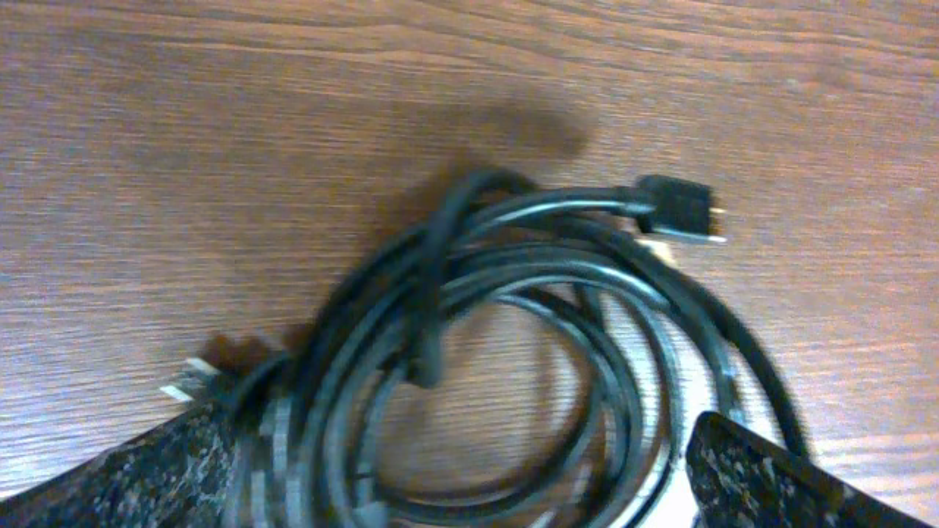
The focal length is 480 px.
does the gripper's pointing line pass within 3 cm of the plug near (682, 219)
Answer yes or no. no
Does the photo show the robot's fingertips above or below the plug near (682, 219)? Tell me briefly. In the photo, the robot's fingertips are below the plug near (682, 219).
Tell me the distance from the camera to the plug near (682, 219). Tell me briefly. The camera is 12.2 cm from the plug near (682, 219).
